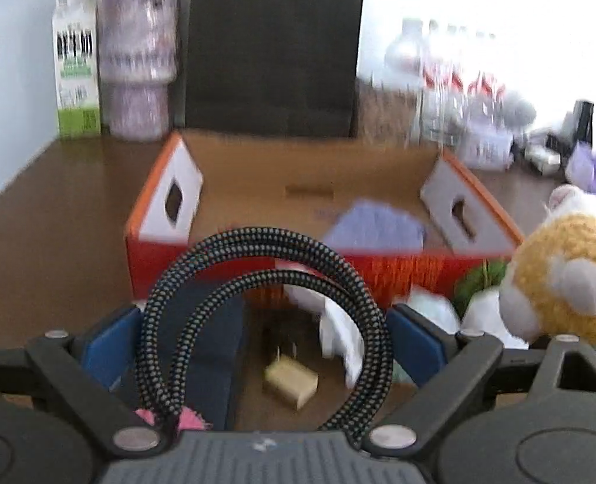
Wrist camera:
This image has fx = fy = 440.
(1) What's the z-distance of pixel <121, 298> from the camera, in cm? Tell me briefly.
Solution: The distance from the camera to pixel <121, 298> is 34.9 centimeters.
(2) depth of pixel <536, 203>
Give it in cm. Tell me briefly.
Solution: Pixel <536, 203> lies at roughly 59.9 centimeters from the camera.
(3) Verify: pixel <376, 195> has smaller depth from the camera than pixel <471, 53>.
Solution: yes
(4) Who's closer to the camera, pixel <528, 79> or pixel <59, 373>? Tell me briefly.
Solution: Of pixel <59, 373> and pixel <528, 79>, the one nearer the lens is pixel <59, 373>.
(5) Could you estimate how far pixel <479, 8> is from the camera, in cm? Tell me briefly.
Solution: The estimated depth of pixel <479, 8> from the camera is 67.3 centimeters.
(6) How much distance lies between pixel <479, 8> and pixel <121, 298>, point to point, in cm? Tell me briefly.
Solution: The distance separating pixel <479, 8> and pixel <121, 298> is roughly 75.1 centimeters.
